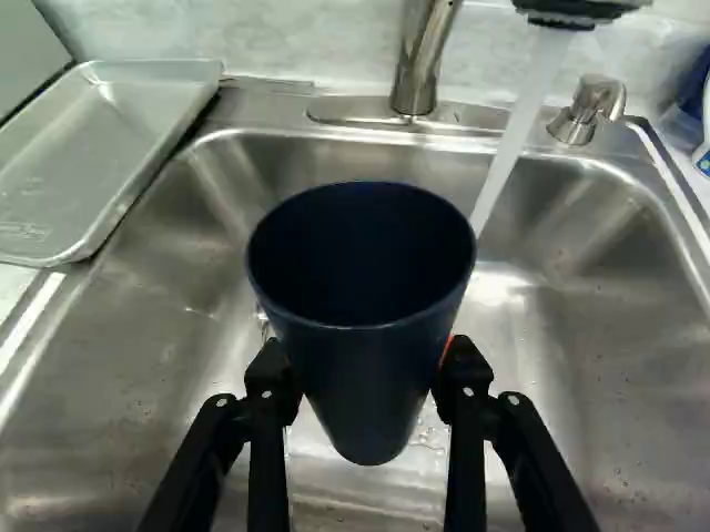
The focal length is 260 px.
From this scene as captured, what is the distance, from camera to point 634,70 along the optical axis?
0.316 meters

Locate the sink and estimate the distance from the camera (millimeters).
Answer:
(598, 366), 314 millimeters

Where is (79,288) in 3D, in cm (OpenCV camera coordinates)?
(-25.2, 0.9, 22.7)

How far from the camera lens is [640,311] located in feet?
0.889

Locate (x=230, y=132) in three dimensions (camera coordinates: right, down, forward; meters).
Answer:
(-0.170, -0.183, 0.328)

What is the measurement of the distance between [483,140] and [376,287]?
26.3 centimetres

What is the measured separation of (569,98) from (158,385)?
2.112 feet

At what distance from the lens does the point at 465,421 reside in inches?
4.28

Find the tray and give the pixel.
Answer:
(94, 155)

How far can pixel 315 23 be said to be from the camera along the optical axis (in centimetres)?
32.7

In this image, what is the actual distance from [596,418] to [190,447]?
411 mm

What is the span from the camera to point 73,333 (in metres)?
0.220

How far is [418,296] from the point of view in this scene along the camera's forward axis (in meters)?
0.146

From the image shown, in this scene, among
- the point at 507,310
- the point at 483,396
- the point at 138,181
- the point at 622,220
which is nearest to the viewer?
the point at 483,396

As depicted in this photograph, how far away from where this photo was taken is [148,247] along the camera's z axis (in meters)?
0.275

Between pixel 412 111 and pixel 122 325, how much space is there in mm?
384

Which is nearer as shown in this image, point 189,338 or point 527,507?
point 527,507

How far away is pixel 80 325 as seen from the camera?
225 millimetres

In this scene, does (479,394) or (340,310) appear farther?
(340,310)

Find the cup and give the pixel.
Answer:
(371,378)
